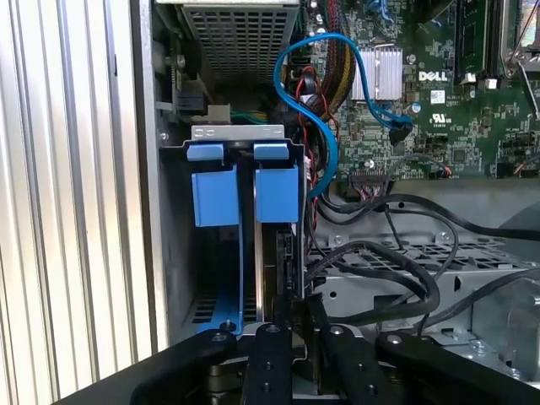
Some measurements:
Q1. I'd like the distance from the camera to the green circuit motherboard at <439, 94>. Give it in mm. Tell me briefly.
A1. The green circuit motherboard at <439, 94> appears at a camera distance of 298 mm.

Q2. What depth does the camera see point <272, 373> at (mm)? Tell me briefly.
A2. Relative to the camera, point <272, 373> sits at a depth of 83 mm.

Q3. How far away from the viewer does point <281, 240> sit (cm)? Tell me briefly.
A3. Measured from the camera, point <281, 240> is 17.0 cm away.

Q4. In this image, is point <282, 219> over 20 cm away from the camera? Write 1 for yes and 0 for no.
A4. 0

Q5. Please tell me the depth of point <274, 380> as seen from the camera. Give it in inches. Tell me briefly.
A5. Point <274, 380> appears at a camera distance of 3.1 in.

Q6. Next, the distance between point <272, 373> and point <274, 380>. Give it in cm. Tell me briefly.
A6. The segment joining point <272, 373> and point <274, 380> has a length of 0.4 cm.

